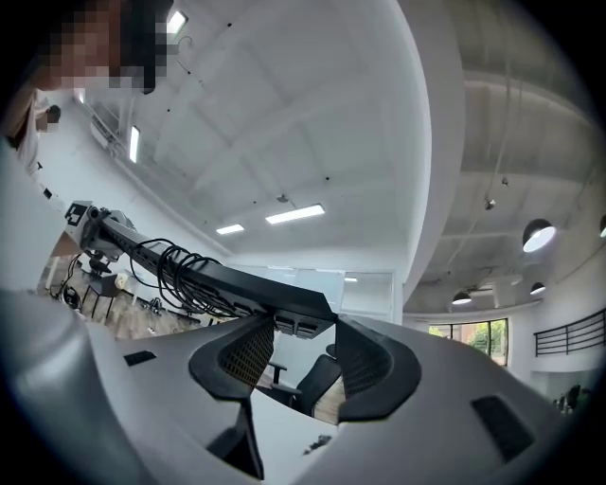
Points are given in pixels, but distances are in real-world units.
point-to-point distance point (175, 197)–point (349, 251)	536 centimetres
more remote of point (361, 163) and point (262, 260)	point (262, 260)
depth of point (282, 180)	312 centimetres
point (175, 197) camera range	352 centimetres
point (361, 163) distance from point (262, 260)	369 centimetres
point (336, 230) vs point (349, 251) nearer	point (349, 251)
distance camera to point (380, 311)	227 centimetres
